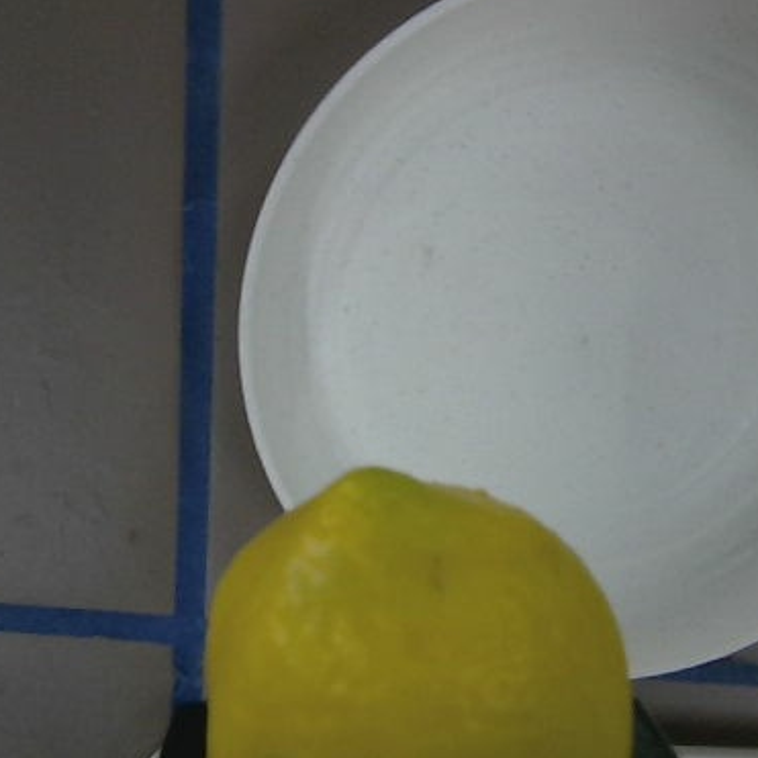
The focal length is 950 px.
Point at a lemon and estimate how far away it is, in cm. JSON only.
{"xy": [419, 691], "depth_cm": 11.8}
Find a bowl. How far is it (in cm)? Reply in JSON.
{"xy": [609, 254], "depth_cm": 27.6}
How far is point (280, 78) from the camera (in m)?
0.270
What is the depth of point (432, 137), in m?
0.268
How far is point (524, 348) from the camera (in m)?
0.283
